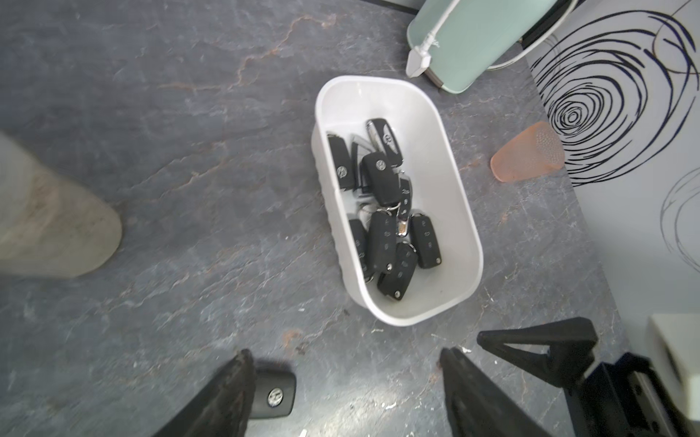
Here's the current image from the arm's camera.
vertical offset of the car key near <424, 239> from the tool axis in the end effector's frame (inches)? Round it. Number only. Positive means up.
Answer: -3
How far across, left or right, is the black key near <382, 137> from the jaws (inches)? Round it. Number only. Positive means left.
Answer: -2
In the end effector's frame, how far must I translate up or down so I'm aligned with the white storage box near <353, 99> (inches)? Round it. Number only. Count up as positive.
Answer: 3
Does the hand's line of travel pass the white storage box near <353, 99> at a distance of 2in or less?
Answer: No
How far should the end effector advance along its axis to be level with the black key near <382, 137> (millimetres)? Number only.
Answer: 273
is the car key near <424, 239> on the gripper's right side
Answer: Yes
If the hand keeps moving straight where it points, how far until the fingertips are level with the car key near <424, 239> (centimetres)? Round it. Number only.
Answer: 21
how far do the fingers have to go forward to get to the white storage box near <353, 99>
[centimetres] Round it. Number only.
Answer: 26
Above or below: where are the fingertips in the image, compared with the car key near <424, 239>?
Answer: Below
